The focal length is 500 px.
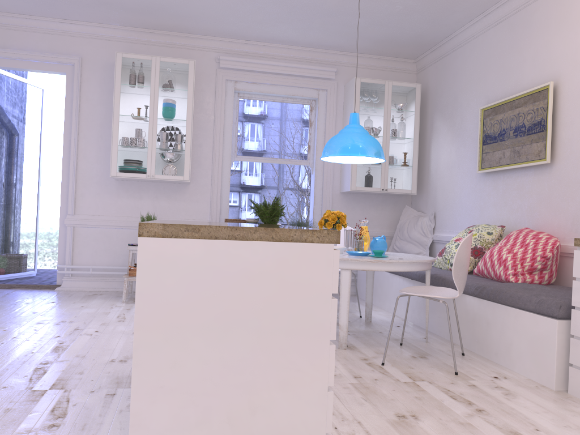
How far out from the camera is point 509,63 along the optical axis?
4486mm

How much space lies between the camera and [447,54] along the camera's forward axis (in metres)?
5.58

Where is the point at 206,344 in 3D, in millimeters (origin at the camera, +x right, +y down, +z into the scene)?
(-266, 403, 1600)

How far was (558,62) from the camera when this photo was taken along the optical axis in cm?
389

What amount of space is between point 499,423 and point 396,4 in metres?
3.82

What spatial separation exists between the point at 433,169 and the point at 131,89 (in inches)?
136

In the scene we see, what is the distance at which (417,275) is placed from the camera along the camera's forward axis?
4326 mm

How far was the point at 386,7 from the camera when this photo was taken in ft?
15.6

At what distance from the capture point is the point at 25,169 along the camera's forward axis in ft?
20.2

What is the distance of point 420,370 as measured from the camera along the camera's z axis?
303cm

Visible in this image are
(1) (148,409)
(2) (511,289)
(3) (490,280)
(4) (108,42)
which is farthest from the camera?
(4) (108,42)

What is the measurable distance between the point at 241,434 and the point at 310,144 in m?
4.86

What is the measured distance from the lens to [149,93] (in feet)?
17.4

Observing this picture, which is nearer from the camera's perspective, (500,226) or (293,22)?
(500,226)

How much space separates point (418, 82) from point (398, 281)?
277 cm

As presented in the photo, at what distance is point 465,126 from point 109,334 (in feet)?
12.8

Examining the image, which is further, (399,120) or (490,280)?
(399,120)

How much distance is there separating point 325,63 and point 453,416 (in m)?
4.70

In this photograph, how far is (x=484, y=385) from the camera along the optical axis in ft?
9.16

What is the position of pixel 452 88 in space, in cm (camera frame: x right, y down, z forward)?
(176, -140, 544)

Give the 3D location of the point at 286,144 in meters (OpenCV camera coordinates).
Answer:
(-0.04, -0.90, 6.15)

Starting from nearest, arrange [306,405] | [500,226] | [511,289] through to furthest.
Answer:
[306,405] → [511,289] → [500,226]

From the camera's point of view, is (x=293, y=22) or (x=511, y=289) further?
(x=293, y=22)
